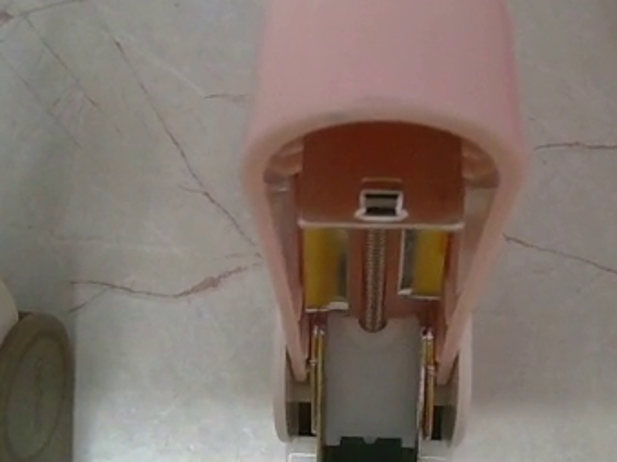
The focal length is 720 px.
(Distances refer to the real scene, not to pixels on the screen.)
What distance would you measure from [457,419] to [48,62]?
8.5 cm

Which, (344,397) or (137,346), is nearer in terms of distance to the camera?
(344,397)

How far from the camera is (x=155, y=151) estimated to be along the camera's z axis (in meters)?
0.119

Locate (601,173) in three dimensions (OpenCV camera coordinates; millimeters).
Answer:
(47, -9, 113)

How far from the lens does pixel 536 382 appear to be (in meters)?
0.119

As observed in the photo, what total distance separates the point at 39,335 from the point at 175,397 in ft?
0.084

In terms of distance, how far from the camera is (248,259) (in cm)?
12.0

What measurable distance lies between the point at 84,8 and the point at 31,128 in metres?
0.021

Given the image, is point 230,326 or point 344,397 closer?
point 344,397

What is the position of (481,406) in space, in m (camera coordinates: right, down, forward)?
(0.030, 0.030, 0.121)

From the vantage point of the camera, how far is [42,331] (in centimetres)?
11.4

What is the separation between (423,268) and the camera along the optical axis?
8.5 cm

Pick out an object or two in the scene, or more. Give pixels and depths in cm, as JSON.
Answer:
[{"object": "pink stapler", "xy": [386, 68], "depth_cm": 4.8}]

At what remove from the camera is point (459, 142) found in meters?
0.054

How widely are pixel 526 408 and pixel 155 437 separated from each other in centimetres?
6.5

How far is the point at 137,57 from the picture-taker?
0.384ft

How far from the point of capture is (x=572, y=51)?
11.1 cm
